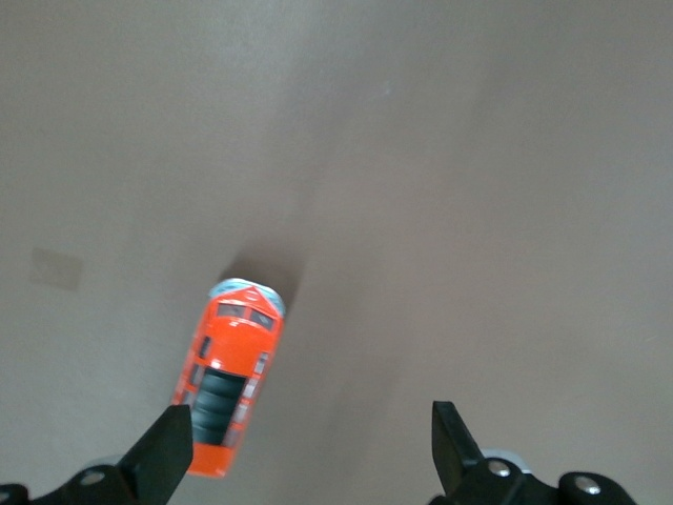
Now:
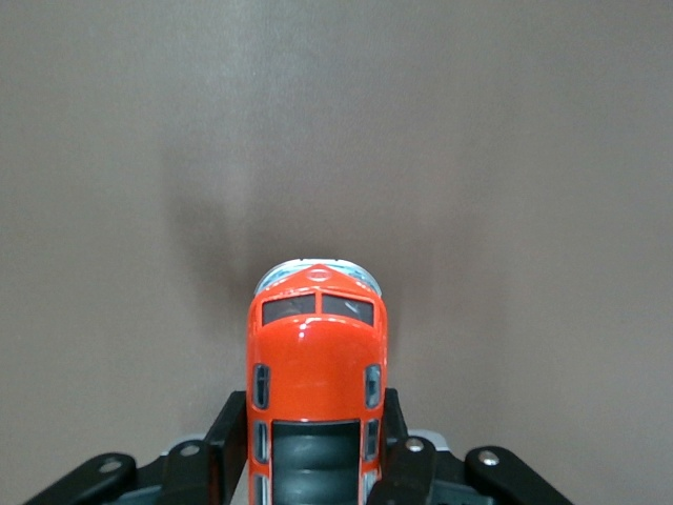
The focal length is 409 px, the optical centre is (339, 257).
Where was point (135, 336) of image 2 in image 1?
[196, 265]
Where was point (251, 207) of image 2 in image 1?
[294, 220]
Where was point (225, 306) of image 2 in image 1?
[256, 268]
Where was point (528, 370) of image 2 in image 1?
[403, 365]
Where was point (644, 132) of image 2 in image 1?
[510, 263]
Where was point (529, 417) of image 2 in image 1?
[393, 390]
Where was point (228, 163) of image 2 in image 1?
[292, 191]
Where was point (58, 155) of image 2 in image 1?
[198, 146]
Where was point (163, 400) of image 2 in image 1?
[196, 307]
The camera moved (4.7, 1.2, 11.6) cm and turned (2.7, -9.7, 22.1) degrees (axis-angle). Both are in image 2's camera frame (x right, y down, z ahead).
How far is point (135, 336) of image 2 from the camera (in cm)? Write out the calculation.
Same point in image 1: (196, 265)
Lens distortion: small
Without the rotation = (196, 265) rotated by (-2.7, 9.7, -22.1) degrees = (284, 322)
Parallax in x = 284 - 135 = 149 px
Pixels from centre = 284 - 339 = -55 px
Depth = (focal length · move right - pixels from centre · move ahead) / parallax = (409 · 4.7 - (-55) · 11.6) / 149 = (1922.3 - (-638)) / 149 = 2560.3 / 149 = 17.2 cm
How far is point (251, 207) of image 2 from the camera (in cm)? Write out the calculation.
Same point in image 1: (294, 220)
Lens distortion: small
Without the rotation = (294, 220) rotated by (-2.7, 9.7, -22.1) degrees = (355, 245)
Parallax in x = 355 - 251 = 104 px
Pixels from centre = 355 - 339 = 16 px
Depth = (focal length · move right - pixels from centre · move ahead) / parallax = (409 · 4.7 - 16 · 11.6) / 104 = (1922.3 - 185.6) / 104 = 1736.7 / 104 = 16.7 cm
